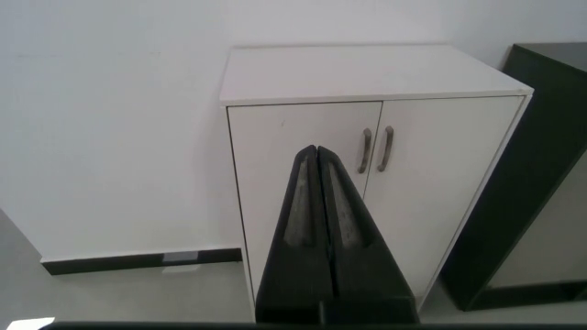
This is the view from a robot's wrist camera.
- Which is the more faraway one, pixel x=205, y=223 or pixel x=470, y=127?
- pixel x=205, y=223
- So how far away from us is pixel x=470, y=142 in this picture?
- 22.5 in
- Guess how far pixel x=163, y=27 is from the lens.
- 24.8 in
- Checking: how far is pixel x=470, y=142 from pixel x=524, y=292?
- 27.8 in
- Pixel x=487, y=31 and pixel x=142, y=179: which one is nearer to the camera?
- pixel x=487, y=31
